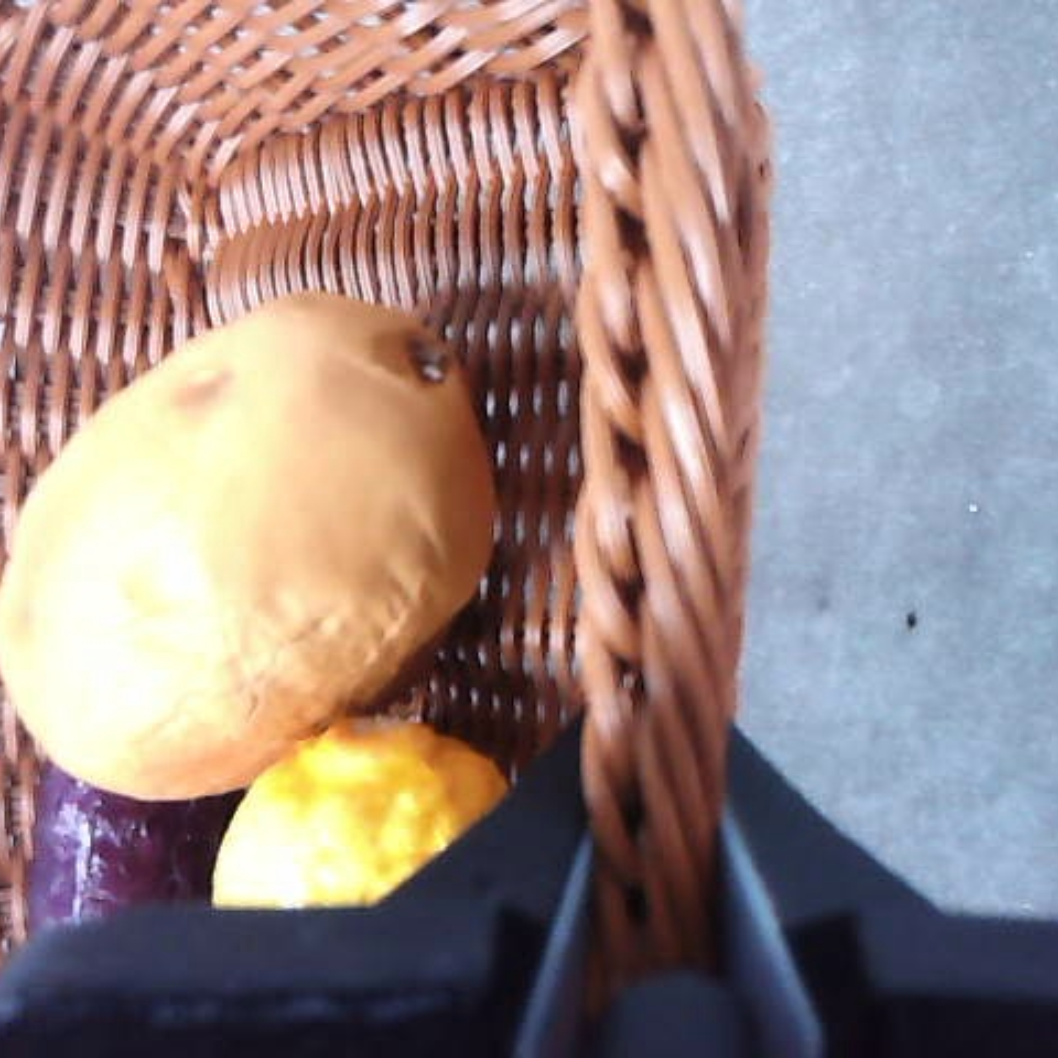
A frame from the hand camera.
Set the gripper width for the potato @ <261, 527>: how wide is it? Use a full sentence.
The span of the potato @ <261, 527> from edge to edge is 7.8 centimetres.
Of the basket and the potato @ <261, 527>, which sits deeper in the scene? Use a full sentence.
Between the basket and the potato @ <261, 527>, the more distant from the lens is the basket.
